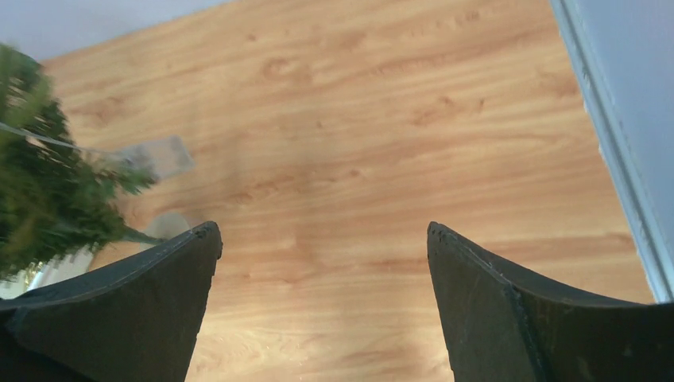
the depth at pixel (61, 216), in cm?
22.5 centimetres

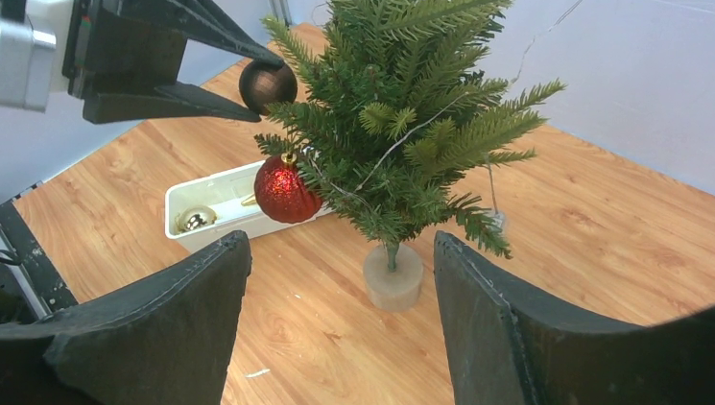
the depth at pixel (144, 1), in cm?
24.0 centimetres

